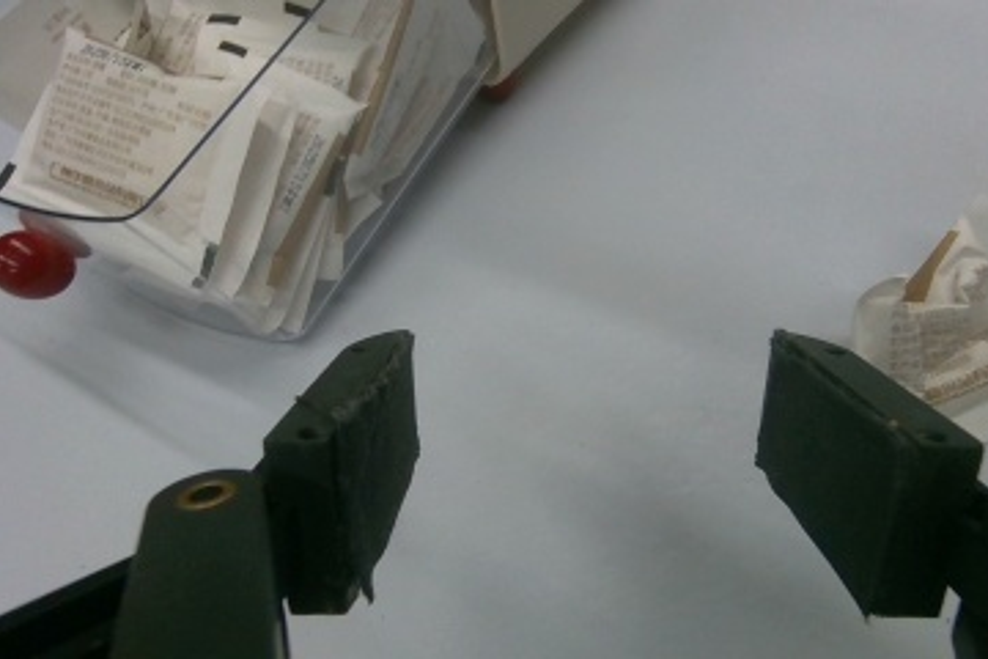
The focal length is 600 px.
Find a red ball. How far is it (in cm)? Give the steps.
Location: (28, 253)
Opposite edges: (31, 232), (31, 297)
Apparent size = 297 - 232 = 65 px
Real size ≈ 1.6 cm
Depth = focal length · real size / apparent size = 600 · 1.6 / 65 = 14.8 cm
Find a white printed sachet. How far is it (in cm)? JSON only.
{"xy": [964, 325], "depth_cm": 12.8}
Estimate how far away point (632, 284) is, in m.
0.166
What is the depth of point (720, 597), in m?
0.122
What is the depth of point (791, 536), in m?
0.127
